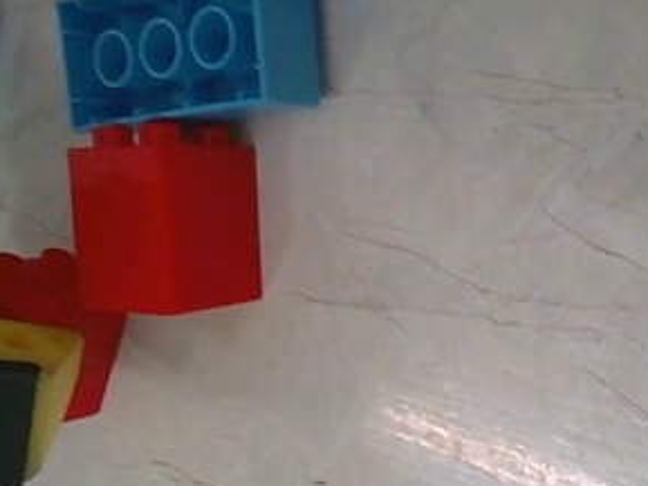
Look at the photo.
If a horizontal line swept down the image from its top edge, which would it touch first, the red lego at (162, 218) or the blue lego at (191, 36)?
The blue lego.
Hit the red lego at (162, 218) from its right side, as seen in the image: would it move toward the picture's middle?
No.
